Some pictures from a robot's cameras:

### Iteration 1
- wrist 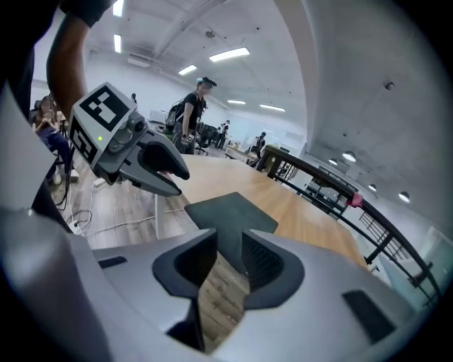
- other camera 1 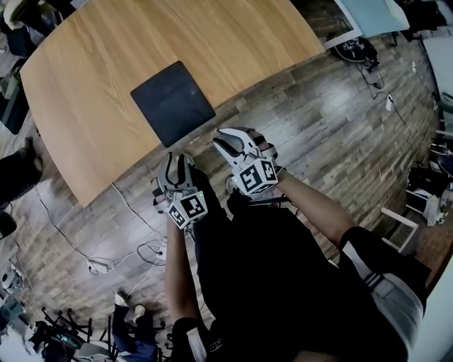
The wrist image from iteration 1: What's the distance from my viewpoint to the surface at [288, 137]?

467 centimeters

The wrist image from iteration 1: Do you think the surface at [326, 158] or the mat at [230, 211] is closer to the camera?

the mat at [230, 211]


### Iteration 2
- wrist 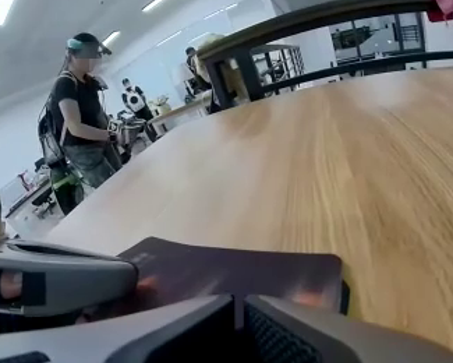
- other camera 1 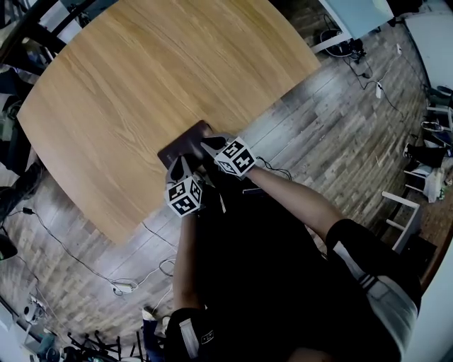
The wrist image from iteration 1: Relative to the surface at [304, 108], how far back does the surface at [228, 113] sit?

257 centimeters

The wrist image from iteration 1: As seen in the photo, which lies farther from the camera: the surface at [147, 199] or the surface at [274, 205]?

the surface at [147, 199]

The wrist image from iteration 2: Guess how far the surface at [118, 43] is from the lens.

485 centimeters

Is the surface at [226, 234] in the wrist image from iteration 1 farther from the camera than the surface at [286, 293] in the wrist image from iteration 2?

yes

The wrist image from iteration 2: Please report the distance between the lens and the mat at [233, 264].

15 centimeters

